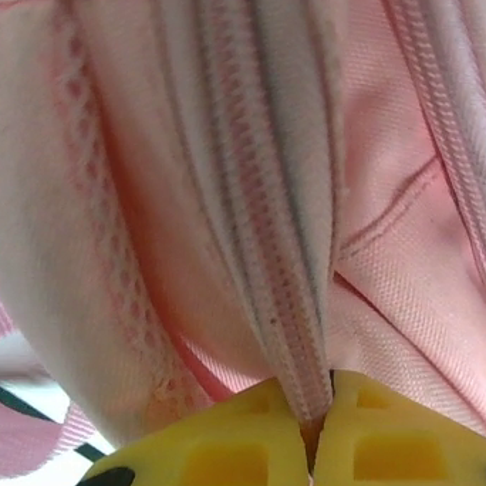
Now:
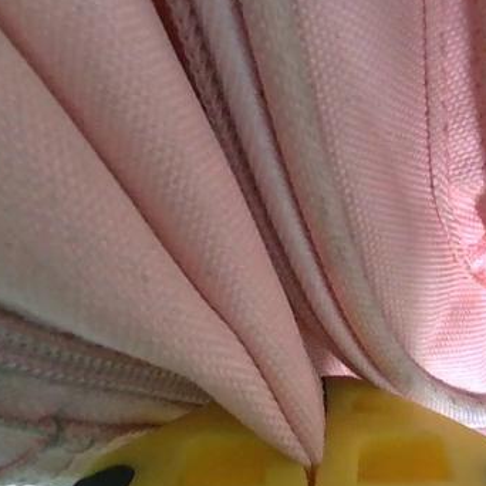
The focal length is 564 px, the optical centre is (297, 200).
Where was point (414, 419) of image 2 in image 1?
on the gripper
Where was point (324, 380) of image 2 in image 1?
on the gripper
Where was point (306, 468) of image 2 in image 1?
on the gripper
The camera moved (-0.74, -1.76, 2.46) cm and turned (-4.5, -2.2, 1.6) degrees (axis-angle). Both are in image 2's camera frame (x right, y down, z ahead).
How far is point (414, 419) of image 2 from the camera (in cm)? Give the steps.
In image 1: it moves with the camera, so can't triangulate
Estimated depth ≈ 7.5 cm
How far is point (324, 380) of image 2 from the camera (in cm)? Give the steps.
In image 1: it moves with the camera, so can't triangulate
Estimated depth ≈ 8.8 cm
